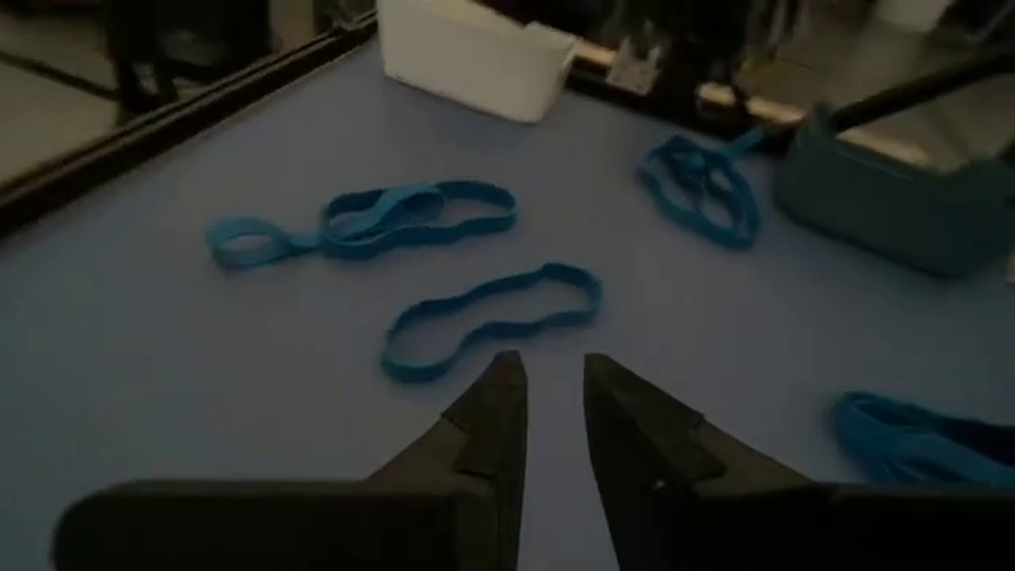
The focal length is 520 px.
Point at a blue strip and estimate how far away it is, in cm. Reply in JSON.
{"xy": [378, 221], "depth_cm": 35.0}
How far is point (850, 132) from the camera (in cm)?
58.0
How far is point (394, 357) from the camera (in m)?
0.28
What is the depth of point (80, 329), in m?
0.26
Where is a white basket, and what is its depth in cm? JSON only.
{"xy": [492, 64], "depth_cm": 46.7}
